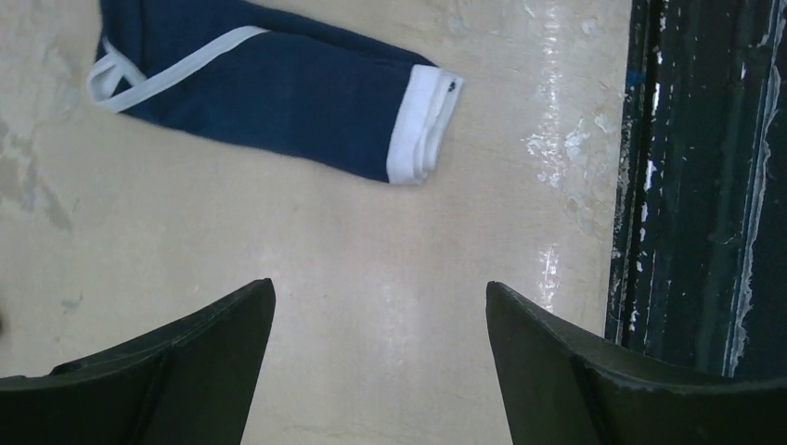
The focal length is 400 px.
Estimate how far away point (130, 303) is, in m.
0.277
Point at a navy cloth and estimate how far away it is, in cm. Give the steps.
Position in the image: (296, 96)
Edge pixels: (107, 39), (397, 112)
Span in pixels = √((397 − 107)² + (112 − 39)²) = 299 px
Physical span ≈ 18.3 cm
Distance = focal length × physical span / span in pixels = 400 × 18.3 / 299 = 24.5 cm
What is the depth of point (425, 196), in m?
0.257
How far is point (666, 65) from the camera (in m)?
0.236
